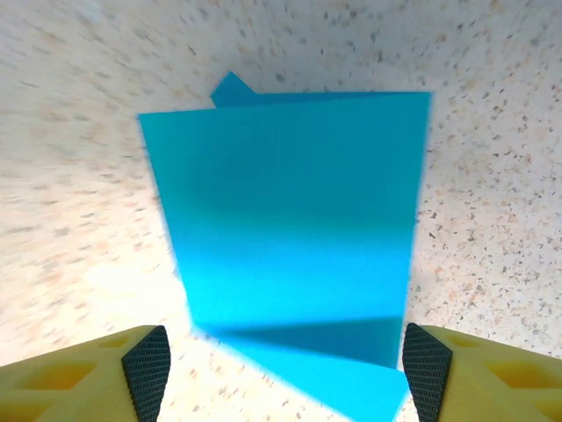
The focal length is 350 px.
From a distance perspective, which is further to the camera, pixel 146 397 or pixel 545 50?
pixel 545 50

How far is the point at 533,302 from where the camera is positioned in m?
0.18

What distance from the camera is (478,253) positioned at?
175 mm

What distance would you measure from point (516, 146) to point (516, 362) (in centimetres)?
13.0

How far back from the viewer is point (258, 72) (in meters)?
0.15

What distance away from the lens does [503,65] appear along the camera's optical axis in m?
0.15

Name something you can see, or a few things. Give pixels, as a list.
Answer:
- paper [290,221]

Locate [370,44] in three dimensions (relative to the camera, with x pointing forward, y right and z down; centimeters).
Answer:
(14.8, 3.8, -7.4)

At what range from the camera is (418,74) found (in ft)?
0.50

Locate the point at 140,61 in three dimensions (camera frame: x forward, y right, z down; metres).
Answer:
(0.145, -0.060, -0.065)

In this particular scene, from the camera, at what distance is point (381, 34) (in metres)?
0.15

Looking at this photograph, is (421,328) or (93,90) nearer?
(421,328)

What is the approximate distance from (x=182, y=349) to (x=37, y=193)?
10.2 centimetres

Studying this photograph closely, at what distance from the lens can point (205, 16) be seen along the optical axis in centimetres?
14.2

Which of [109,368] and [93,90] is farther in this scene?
[93,90]

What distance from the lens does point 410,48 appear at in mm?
150

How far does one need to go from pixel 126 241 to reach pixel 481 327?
0.624ft

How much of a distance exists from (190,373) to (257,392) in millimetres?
38
